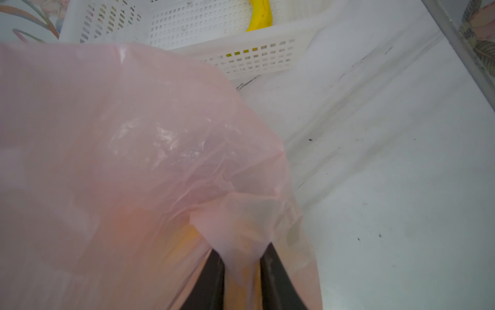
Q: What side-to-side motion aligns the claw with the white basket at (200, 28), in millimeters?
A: Roughly 79 mm to the left.
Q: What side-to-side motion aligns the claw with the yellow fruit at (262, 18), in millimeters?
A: Roughly 27 mm to the right.
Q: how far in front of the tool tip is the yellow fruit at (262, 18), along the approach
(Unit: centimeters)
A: Approx. 24.4 cm.
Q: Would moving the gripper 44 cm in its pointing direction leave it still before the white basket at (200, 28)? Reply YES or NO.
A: NO
